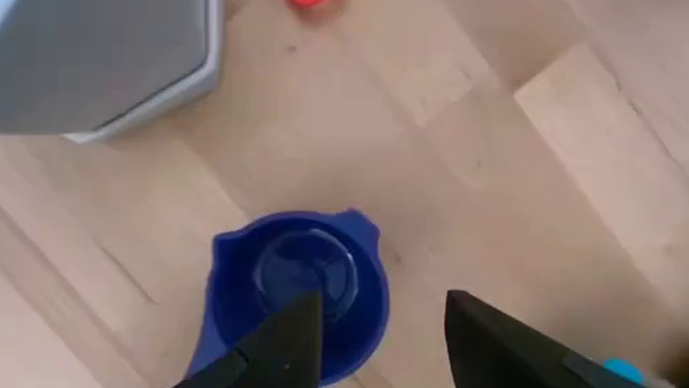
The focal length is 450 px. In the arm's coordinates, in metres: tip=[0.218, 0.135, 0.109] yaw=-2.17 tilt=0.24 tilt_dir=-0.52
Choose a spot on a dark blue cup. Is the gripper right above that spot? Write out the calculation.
Dark blue cup: at (299, 252)
Spot straight below the gripper: (377, 253)
Gap right in the picture ~ -0.035 m
Gap up in the picture ~ -0.007 m
Picture right, in the arm's axes = (cos(yaw), sin(yaw)) = (cos(-2.17), sin(-2.17)) = (-0.564, -0.826)
Picture up, in the arm's axes = (-sin(yaw), cos(yaw)) = (0.826, -0.564)
Move = gap right * picture right + gap up * picture up = -0.035 * (-0.564, -0.826) + (-0.007) * (0.826, -0.564) = (0.014, 0.033) m
New position = tip + move = (0.218, 0.135) + (0.014, 0.033) = (0.232, 0.168) m
Distance to move = sqrt(0.014**2 + 0.033**2) = 0.036 m
Lined up (within 0.02 m)? 0.036 >= 0.02, so no
